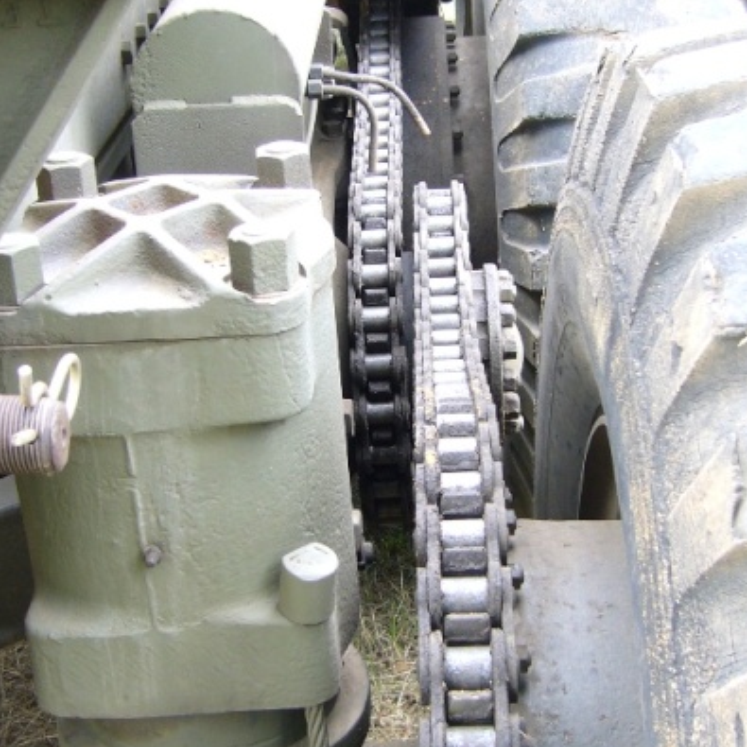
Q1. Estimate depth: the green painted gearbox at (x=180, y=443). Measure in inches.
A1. 56.4 in

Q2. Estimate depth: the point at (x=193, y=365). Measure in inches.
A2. 55.5 in

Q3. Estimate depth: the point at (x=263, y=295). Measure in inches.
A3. 55.4 in

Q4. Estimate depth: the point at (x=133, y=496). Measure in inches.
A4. 56.7 in

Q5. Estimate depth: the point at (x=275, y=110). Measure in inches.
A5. 71.4 in

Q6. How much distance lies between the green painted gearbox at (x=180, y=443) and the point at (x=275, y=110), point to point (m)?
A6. 0.463 m

